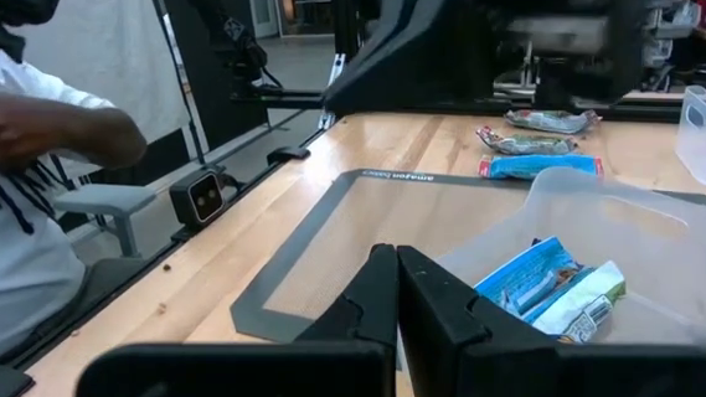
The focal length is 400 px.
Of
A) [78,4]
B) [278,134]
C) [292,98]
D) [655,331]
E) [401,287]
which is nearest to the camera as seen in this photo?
[401,287]

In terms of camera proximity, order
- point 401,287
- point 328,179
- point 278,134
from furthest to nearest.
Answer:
point 278,134, point 328,179, point 401,287

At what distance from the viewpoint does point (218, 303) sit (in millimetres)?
327

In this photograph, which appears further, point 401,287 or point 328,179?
point 328,179

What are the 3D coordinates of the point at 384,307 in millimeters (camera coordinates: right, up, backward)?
(5, -19, -70)

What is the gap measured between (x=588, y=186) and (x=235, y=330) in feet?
0.934

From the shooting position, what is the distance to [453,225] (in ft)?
1.324

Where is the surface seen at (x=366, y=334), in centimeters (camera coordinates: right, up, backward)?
(0.2, -2.0, -6.0)

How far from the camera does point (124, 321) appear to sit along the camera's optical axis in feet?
1.032

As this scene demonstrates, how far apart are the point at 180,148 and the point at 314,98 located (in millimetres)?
2241

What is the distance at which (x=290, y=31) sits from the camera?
4.589 meters

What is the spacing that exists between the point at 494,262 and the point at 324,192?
0.238m

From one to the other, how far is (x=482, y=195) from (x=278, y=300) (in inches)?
10.14

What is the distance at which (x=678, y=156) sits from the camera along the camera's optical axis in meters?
0.504

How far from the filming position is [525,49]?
18.1cm

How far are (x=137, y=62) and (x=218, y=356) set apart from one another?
2.654 metres

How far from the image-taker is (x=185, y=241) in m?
0.412

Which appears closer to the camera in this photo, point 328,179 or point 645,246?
point 645,246

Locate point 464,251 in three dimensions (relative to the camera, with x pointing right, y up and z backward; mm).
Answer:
(79, -37, -286)

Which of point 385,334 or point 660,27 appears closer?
point 385,334

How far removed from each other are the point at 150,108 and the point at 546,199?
255.4 centimetres

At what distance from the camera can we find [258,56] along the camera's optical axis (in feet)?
2.789

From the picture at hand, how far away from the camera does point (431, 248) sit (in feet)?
1.219
